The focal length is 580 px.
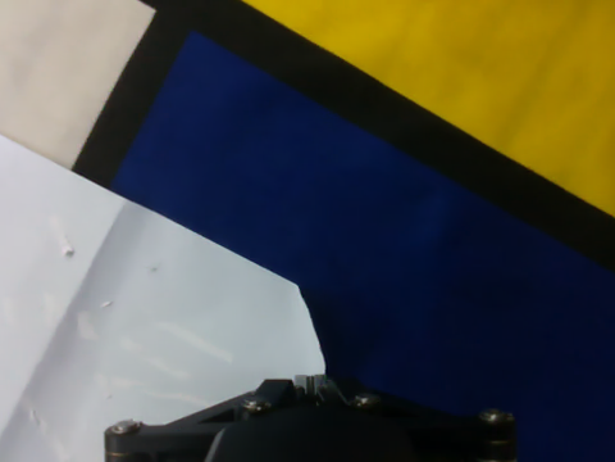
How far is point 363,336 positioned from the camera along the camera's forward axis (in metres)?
0.325

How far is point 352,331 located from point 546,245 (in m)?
0.120

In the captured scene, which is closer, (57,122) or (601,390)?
(57,122)

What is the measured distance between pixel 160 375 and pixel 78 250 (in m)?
0.080

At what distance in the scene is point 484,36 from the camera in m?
0.314

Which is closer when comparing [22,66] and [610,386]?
[22,66]

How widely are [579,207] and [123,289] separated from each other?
10.12 inches

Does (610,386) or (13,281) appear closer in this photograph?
(13,281)

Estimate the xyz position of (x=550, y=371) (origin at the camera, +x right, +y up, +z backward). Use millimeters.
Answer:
(140, -81, -333)

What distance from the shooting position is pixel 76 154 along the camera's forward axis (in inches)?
12.06

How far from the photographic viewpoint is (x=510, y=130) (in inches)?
12.58

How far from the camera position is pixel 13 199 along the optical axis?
12.05 inches

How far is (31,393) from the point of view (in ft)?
1.035

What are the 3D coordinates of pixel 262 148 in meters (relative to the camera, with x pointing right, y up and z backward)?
(-0.025, 0.045, -0.312)

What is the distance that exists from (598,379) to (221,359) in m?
0.218

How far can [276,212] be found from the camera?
1.036 ft

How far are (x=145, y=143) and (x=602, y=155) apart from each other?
253mm

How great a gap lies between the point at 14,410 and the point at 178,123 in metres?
0.176

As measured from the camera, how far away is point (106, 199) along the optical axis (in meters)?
0.309

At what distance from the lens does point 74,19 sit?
0.301 meters

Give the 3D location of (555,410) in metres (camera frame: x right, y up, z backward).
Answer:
(0.144, -0.104, -0.336)
